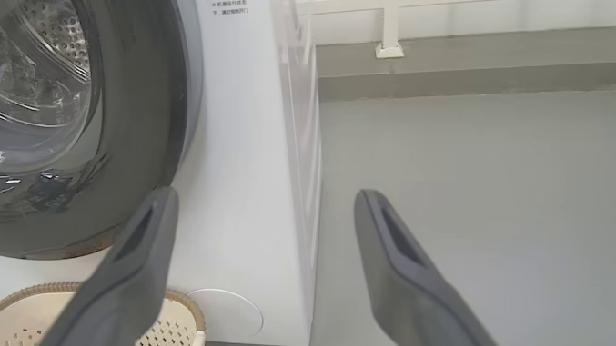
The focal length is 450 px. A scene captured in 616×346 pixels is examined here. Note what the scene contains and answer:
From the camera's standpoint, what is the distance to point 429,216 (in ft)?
2.745

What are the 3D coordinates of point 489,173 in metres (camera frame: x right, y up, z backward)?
(0.354, 0.001, -0.930)

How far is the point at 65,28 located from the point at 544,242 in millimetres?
751

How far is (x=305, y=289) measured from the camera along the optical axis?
21.83 inches

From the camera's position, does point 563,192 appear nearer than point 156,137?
No

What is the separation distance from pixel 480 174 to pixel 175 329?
658 millimetres

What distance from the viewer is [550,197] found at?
85.3 centimetres

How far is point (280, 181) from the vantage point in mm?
440

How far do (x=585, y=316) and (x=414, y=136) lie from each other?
1.711ft

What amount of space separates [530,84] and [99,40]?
3.662 feet

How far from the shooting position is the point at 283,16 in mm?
397

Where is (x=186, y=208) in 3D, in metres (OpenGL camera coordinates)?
(-0.130, -0.038, -0.466)

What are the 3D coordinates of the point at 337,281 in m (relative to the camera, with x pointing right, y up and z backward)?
(0.043, -0.171, -0.722)

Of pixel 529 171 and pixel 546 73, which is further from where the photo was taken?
pixel 546 73

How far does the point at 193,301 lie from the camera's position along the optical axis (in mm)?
513

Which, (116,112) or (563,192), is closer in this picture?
(116,112)

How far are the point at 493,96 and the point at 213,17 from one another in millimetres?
1003

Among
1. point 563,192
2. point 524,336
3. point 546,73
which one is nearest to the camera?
point 524,336

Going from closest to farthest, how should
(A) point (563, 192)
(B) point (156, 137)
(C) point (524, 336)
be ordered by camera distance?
(B) point (156, 137) < (C) point (524, 336) < (A) point (563, 192)

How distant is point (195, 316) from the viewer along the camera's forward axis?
0.501m

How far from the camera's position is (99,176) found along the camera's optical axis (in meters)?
0.404

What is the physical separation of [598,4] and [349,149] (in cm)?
87.7

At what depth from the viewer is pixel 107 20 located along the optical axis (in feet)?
1.053
